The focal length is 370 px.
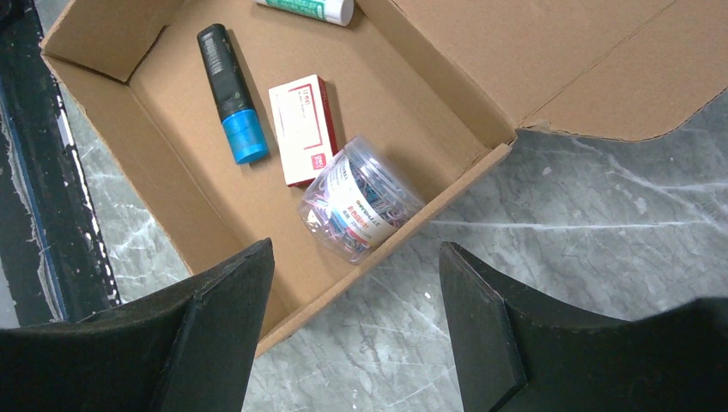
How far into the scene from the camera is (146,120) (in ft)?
0.967

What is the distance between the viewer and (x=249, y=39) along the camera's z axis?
27.8 centimetres

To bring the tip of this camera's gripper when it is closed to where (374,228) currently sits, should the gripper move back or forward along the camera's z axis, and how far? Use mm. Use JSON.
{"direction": "forward", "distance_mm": 54}

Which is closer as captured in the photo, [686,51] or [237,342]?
[237,342]

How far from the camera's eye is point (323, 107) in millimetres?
247

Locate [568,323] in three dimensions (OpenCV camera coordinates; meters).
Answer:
(0.034, 0.020, 0.063)

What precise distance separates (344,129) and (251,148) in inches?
2.62

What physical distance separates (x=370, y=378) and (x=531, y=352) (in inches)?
8.48

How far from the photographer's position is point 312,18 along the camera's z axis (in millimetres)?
265

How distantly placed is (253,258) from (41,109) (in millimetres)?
351

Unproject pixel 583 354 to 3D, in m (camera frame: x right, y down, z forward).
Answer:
(0.029, 0.020, 0.050)

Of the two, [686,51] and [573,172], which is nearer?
[686,51]

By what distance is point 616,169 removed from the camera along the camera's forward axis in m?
0.216

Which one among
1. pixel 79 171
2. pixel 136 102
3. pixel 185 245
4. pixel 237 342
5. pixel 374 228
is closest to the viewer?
pixel 237 342

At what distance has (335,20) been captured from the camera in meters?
0.245

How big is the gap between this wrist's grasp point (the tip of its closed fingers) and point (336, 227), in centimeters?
6.0

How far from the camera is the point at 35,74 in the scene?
0.339 m

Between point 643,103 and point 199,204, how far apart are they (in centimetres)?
26.7

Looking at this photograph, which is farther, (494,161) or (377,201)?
(377,201)

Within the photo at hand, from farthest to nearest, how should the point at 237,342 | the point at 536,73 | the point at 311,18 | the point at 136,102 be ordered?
the point at 136,102 → the point at 311,18 → the point at 536,73 → the point at 237,342

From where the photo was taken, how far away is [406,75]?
0.812ft

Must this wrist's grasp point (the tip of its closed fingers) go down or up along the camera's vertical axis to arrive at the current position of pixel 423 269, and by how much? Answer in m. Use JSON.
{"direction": "down", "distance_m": 0.024}

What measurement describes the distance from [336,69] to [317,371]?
0.214 metres

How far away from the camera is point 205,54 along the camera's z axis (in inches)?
10.73

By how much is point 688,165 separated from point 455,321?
0.183 metres

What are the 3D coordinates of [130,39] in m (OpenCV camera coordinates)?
(-0.185, -0.126, 0.283)

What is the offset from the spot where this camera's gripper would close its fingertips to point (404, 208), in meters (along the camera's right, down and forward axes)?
(0.024, -0.017, 0.050)
